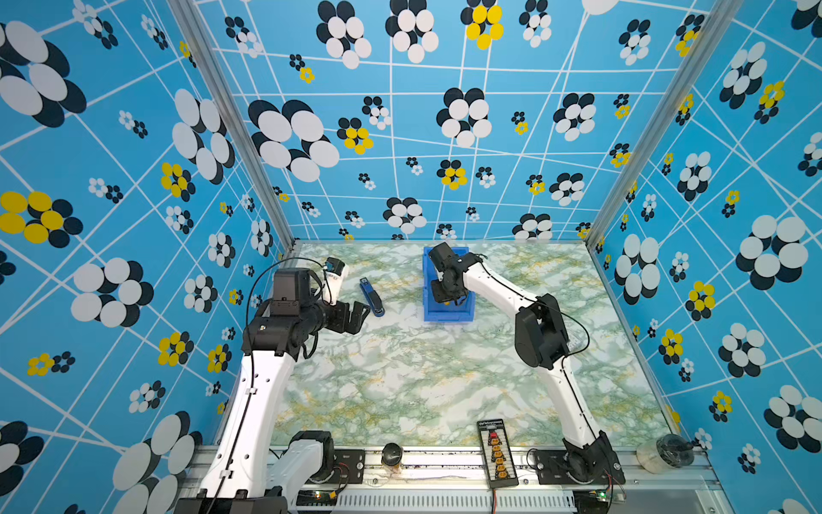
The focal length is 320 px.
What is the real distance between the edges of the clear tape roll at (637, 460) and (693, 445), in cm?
14.1
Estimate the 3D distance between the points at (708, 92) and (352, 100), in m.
0.886
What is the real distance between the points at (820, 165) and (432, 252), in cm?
74.2
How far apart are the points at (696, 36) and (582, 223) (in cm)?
58.9
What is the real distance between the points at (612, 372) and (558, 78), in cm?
81.8
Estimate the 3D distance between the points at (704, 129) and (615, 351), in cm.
61.7
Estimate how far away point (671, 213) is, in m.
0.861
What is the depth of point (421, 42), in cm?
76.9
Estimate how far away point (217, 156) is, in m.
0.846
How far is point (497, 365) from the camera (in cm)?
91.2
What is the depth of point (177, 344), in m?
0.716
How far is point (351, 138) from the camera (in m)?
0.952
